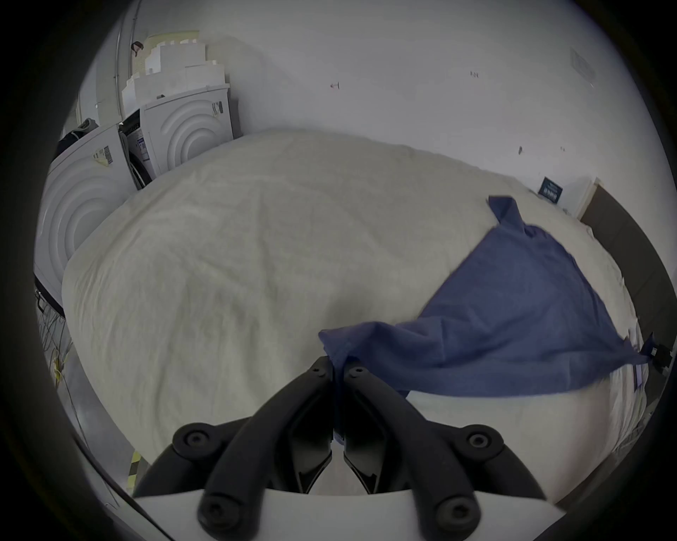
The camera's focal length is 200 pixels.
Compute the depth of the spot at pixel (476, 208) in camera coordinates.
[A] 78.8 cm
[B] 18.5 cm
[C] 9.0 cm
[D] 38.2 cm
D
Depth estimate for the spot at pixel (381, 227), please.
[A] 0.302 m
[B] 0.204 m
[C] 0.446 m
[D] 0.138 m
A
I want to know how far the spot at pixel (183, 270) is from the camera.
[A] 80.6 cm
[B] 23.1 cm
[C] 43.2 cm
B
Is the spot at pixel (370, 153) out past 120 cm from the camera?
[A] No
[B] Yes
A
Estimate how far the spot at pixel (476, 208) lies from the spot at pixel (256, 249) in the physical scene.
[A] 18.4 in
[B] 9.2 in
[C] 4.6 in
A
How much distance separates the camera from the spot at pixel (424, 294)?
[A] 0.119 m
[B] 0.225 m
B
